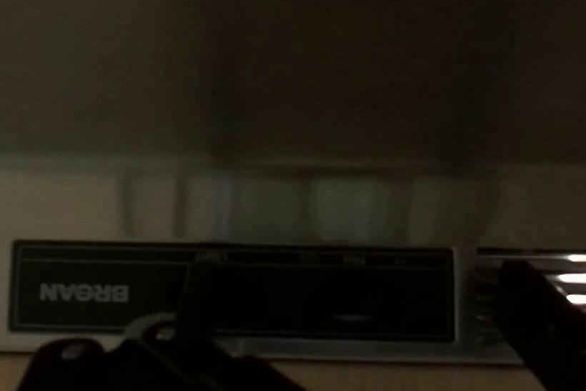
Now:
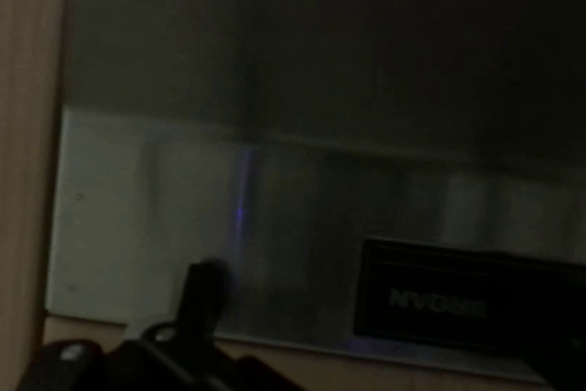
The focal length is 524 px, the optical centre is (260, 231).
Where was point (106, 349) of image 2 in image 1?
on the gripper
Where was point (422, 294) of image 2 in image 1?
[70, 286]
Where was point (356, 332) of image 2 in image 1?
[13, 328]
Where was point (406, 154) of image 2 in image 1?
[44, 161]
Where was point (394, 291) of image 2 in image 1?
[45, 286]
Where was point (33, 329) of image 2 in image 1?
out of view
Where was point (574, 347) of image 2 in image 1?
on the gripper
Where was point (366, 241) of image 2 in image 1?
[15, 244]
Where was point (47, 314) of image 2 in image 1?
out of view
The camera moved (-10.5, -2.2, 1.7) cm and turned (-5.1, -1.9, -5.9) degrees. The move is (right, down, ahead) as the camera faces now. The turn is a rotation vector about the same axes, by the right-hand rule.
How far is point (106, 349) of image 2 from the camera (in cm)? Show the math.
Match in image 1: it moves with the camera, so can't triangulate
Depth ≈ 16.5 cm
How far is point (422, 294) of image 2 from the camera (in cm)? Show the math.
Match in image 1: (70, 286)
Lens distortion: small
Corrected for the turn = (70, 286) rotated by (5.1, 1.9, 5.9) degrees = (88, 220)
Disparity in x = 88 - 422 = -334 px
Pixels from centre = 88 - 260 = -172 px
Depth = (focal length · move right - pixels from centre · move ahead) / disparity = (524 · (-10.5) - (-172) · 1.7) / (-334) = (-5502 - (-292.4)) / (-334) = -5209.6 / (-334) = 15.6 cm
